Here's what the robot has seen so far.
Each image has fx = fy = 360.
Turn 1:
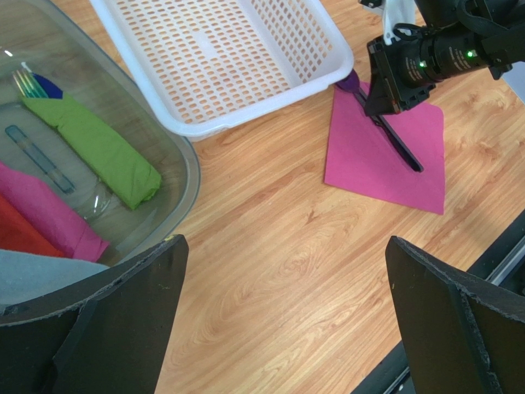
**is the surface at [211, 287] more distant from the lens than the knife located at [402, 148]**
no

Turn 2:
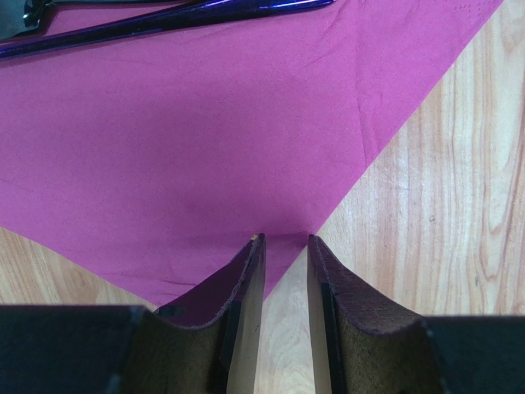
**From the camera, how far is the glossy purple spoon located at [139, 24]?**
12.6 cm

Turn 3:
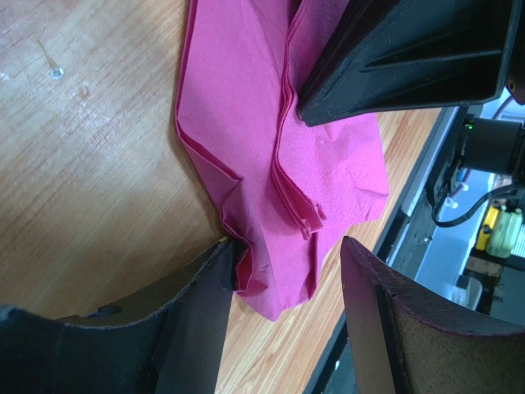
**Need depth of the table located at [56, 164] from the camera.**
9.5 cm

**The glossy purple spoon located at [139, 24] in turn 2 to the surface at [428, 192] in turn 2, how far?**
12.9 cm

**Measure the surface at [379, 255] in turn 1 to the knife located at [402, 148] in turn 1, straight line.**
17.8 cm

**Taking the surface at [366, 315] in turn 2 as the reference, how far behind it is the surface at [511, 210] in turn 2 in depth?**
7.9 cm

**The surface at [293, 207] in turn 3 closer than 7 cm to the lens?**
no

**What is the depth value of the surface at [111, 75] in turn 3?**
10.0 cm

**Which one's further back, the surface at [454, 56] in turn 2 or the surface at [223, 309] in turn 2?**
the surface at [454, 56] in turn 2

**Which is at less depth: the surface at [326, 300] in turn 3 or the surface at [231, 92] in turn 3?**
the surface at [231, 92] in turn 3

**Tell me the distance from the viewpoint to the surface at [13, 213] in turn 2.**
15.1 cm

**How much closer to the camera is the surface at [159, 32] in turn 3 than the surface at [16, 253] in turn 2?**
5.1 cm

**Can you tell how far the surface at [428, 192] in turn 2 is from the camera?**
14.6 cm

